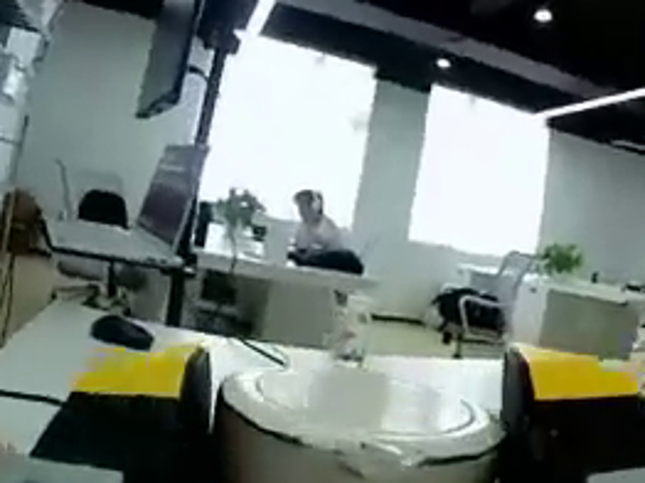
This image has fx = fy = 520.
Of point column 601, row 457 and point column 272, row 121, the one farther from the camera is point column 272, row 121.
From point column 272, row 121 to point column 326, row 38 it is 3.2 feet.
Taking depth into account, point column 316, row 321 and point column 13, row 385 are 8.1 feet apart.
